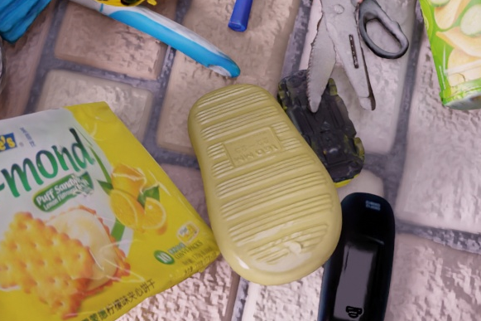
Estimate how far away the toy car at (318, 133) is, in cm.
60.9
